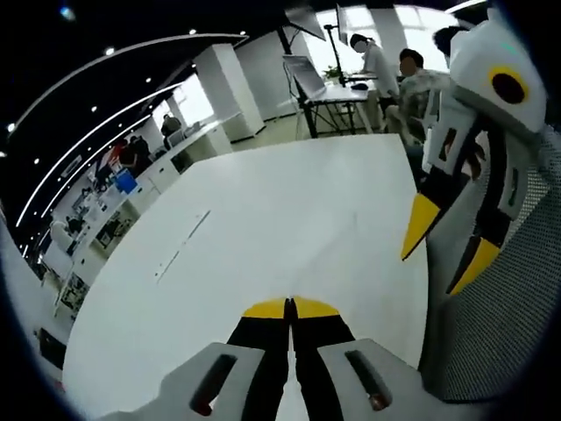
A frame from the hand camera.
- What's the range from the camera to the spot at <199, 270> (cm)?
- It's about 38.4cm away.
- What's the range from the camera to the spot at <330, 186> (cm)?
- It's about 46.1cm away.
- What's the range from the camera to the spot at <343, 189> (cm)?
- It's about 43.6cm away.
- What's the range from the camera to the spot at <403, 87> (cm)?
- It's about 100.8cm away.
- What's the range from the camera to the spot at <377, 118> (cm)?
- It's about 225.0cm away.
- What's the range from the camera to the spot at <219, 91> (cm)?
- It's about 375.6cm away.
